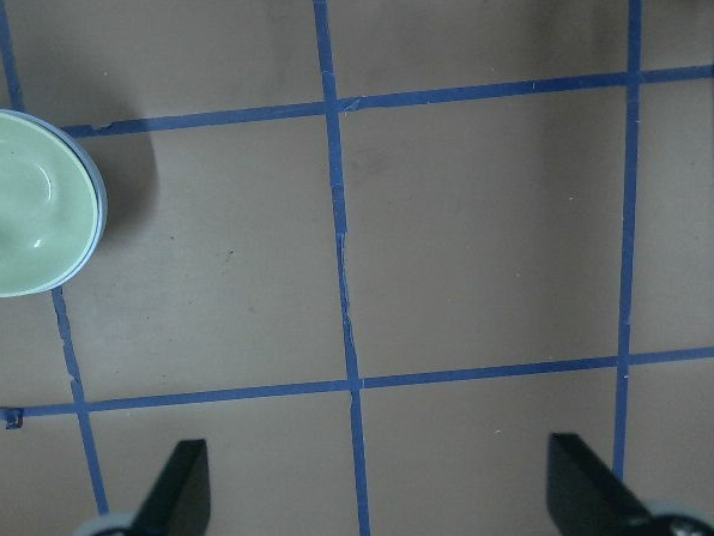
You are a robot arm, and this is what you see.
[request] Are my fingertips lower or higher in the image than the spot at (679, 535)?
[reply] higher
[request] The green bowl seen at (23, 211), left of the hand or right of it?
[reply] left
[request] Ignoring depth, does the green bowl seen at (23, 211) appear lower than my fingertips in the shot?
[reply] no
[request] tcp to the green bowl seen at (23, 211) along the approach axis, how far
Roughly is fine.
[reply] 0.29 m
